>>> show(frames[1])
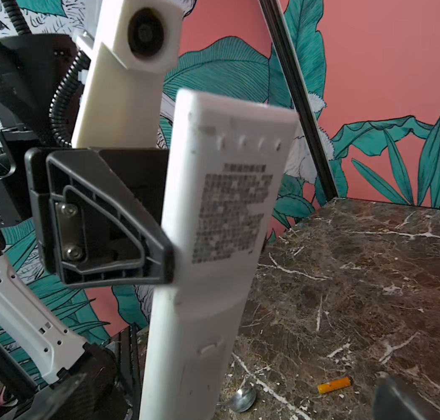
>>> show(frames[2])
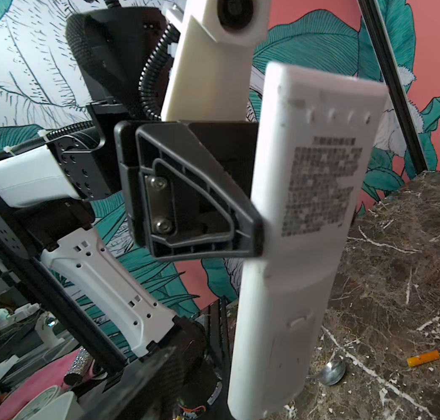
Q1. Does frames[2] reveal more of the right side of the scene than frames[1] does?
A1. no

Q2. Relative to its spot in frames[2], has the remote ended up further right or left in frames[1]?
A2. left

